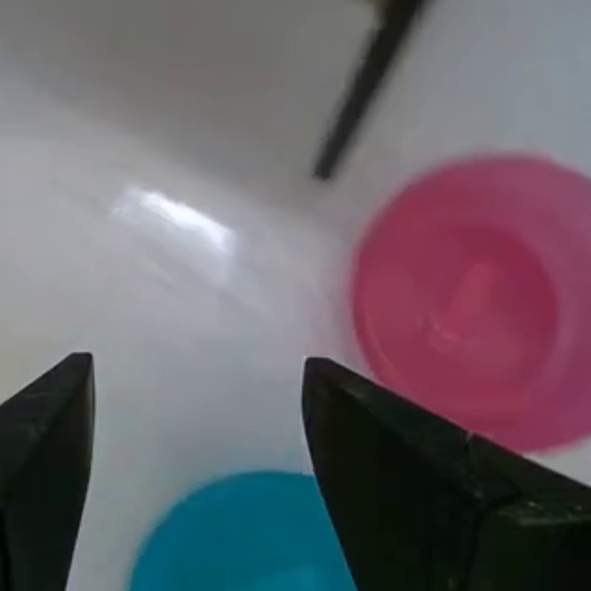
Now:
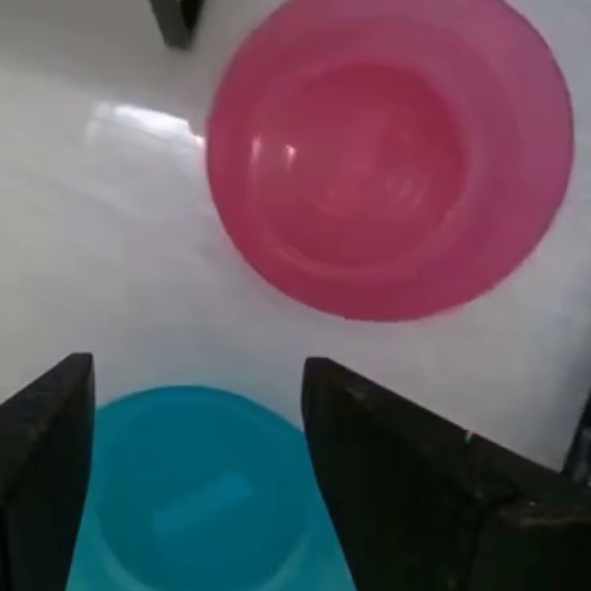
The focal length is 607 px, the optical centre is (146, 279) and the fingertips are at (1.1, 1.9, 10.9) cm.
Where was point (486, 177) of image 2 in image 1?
[579, 347]
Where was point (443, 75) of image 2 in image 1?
[552, 252]
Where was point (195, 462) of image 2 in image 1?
[276, 548]
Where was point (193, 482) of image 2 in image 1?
[271, 567]
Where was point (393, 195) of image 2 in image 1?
[493, 345]
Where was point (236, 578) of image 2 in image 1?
out of view
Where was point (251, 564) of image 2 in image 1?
out of view
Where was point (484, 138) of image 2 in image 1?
[580, 313]
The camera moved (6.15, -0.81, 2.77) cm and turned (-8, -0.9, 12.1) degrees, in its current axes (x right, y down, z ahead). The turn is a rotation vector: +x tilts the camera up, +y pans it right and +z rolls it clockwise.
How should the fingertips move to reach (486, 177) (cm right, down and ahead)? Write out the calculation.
Match in image 1: (579, 347)
Lens distortion: small
With the camera's turn undone = (579, 347) rotated by (8, 0.9, -12.1) degrees = (591, 168)
Disparity in x = 591 − 486 = 105 px
Pixels from centre = 591 − 146 = 445 px
Depth = (focal length × move right − pixels from centre × move ahead) / disparity = (607 × 6.15 − 445 × 2.77) / 105 = (3733.05 − 1232.65) / 105 = 2500.4 / 105 = 23.8 cm
Right of the camera ≈ 13.5 cm
Down from the camera ≈ -4.1 cm
Offset = (right, down, depth) − fingertips = (13.5, -4.1, 23.8) − (1.1, 1.9, 10.9) = (12.4, -6.0, 12.9) cm
Between the fingers? no
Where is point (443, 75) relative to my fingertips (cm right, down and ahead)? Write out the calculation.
Match in image 1: (552, 252)
Lens distortion: small
With the camera's turn undone = (552, 252) rotated by (8, 0.9, -12.1) degrees = (552, 76)
Disparity in x = 552 − 443 = 109 px
Pixels from centre = 552 − 146 = 406 px
Depth = (focal length × move right − pixels from centre × move ahead) / disparity = (607 × 6.15 − 406 × 2.77) / 109 = (3733.05 − 1124.62) / 109 = 2608.43 / 109 = 23.9 cm
Right of the camera ≈ 11.8 cm
Down from the camera ≈ -8.2 cm
Offset = (right, down, depth) − fingertips = (11.8, -8.2, 23.9) − (1.1, 1.9, 10.9) = (10.7, -10.1, 13.0) cm
Between the fingers? no
